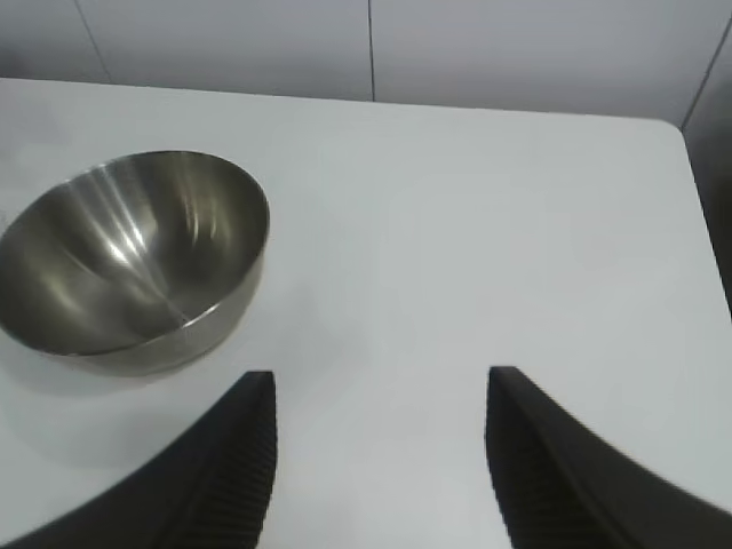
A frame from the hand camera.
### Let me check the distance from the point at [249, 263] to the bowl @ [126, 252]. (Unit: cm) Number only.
11.8

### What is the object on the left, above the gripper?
A shiny metal bowl.

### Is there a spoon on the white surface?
No, there is no spoon on it.

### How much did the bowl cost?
Can't tell from the photo.

